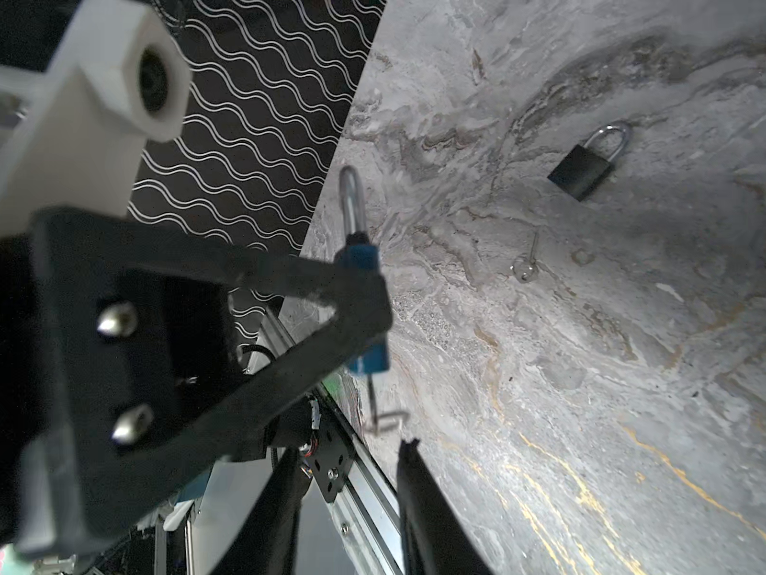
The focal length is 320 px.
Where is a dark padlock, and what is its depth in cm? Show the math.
Position in the image: (583, 168)
Edge pixels: (581, 145), (610, 171)
Apparent size = sqrt((610 - 581)^2 + (171 - 145)^2) = 39 px
True size ≈ 2.7 cm
Depth = focal length * true size / apparent size = 320 * 2.7 / 39 = 22.2 cm
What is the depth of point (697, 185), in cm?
18.9
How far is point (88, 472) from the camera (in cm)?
6.3
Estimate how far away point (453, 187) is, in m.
0.343
